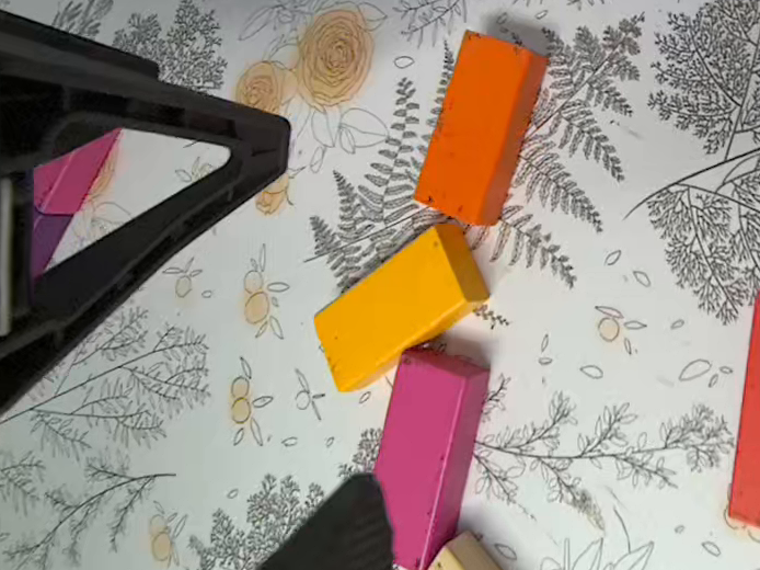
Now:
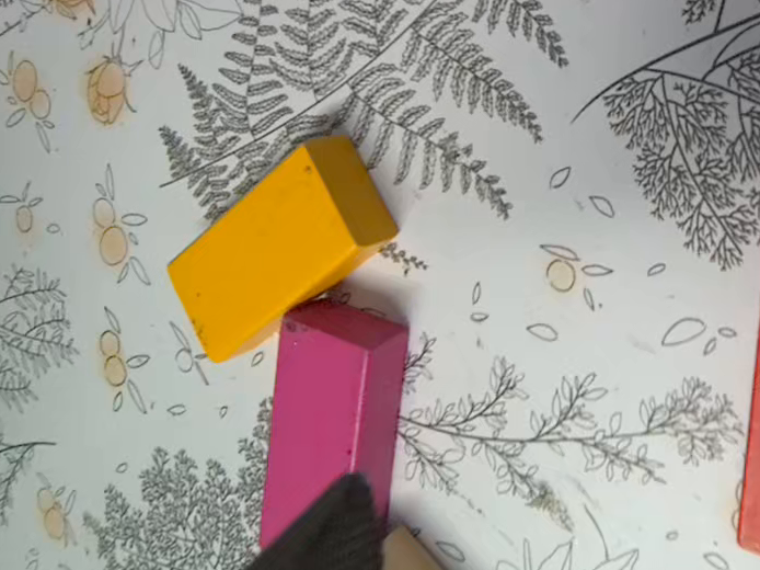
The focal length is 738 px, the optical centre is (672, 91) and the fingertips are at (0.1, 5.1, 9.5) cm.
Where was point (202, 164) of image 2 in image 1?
[341, 245]
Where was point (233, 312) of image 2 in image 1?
[361, 352]
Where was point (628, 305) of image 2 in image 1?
[655, 350]
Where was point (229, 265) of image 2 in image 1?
[359, 317]
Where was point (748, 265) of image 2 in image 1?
[741, 320]
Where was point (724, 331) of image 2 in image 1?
[723, 369]
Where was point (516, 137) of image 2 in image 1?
[583, 228]
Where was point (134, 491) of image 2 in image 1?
[240, 514]
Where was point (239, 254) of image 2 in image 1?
[367, 309]
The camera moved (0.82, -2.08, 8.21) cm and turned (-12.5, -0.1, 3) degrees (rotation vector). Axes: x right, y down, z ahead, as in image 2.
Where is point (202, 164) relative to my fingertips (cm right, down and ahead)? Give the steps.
In image 1: (341, 245)
Lens distortion: small
Without the rotation = (341, 245) rotated by (12.5, 0.1, -3) degrees = (354, 98)
Shift in x = 354 − 202 = 152 px
Pixels from centre = 354 − 672 = -318 px
Depth = (focal length × move right − pixels from centre × move ahead) ÷ shift = (738 × 0.82 − (-318) × 8.21) ÷ 152 = (605.16 − (-2610.78)) ÷ 152 = 3215.94 ÷ 152 = 21.2 cm
Right of the camera = (x − centre x) × depth ÷ focal length = (202 − 672) × 21.2 ÷ 738 = -13.5 cm
Down from the camera = (y − centre y) × depth ÷ focal length = (164 − 91) × 21.2 ÷ 738 = 2.1 cm
From the fingertips = (right, down, depth) − fingertips = (-13.5, 2.1, 21.2) − (0.1, 5.1, 9.5) = (-13.6, -3.0, 11.7) cm
Would the fingertips close on that exact spot? no
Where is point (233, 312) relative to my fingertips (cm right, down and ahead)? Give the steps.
In image 1: (361, 352)
Lens distortion: small
Without the rotation = (361, 352) rotated by (12.5, 0.1, -3) degrees = (388, 196)
Shift in x = 388 − 233 = 155 px
Pixels from centre = 388 − 672 = -284 px
Depth = (focal length × move right − pixels from centre × move ahead) ÷ shift = (738 × 0.82 − (-284) × 8.21) ÷ 155 = (605.16 − (-2331.64)) ÷ 155 = 2936.8 ÷ 155 = 18.9 cm
Right of the camera ≈ -11.2 cm
Down from the camera ≈ 5.3 cm
From the fingertips = (right, down, depth) − fingertips = (-11.2, 5.3, 18.9) − (0.1, 5.1, 9.5) = (-11.3, 0.2, 9.4) cm
Would the fingertips close on that exact spot? no
